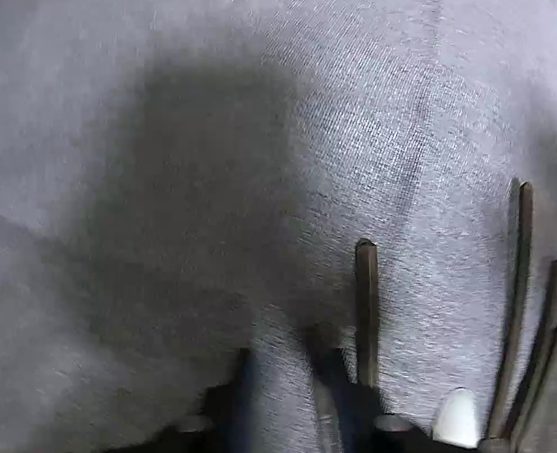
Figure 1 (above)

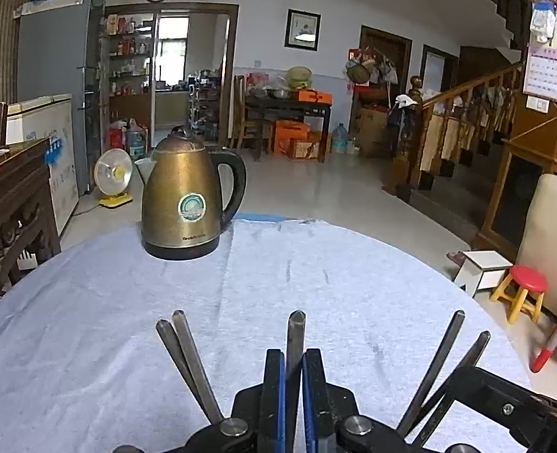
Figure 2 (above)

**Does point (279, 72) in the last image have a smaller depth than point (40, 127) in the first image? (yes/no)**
No.

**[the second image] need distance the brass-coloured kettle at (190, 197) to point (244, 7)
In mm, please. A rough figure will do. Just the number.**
4524

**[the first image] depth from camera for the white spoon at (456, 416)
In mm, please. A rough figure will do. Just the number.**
104

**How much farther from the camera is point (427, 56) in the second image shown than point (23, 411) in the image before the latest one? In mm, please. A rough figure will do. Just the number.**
4898

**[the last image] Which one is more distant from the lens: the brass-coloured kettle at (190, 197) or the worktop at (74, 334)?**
brass-coloured kettle

